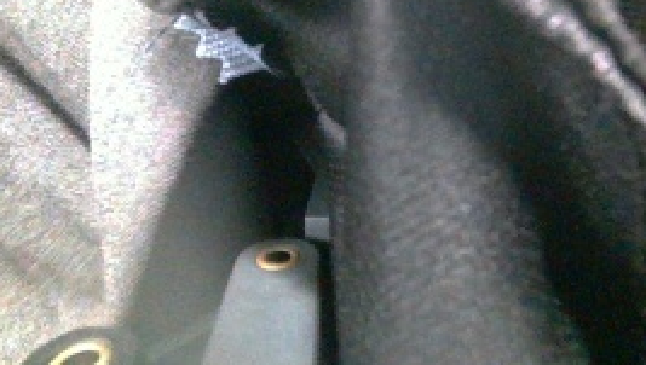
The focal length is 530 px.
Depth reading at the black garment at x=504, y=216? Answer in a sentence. It's roughly 6.0 cm from the lens.
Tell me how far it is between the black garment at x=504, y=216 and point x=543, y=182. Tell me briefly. Around 0.6 cm.
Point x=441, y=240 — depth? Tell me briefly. Roughly 5.9 cm.
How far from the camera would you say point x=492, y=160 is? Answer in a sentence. It's roughly 6.0 cm from the lens.
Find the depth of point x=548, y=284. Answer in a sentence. It's 6.2 cm away.
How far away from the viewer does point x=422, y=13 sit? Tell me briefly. 5.8 cm.
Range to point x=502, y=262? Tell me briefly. Looks like 5.9 cm.
